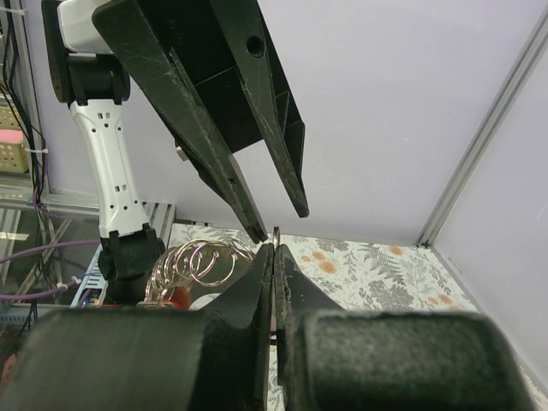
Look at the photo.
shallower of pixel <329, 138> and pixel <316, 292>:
pixel <316, 292>
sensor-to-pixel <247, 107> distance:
195 mm
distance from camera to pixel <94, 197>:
800 mm
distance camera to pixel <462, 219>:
888 mm
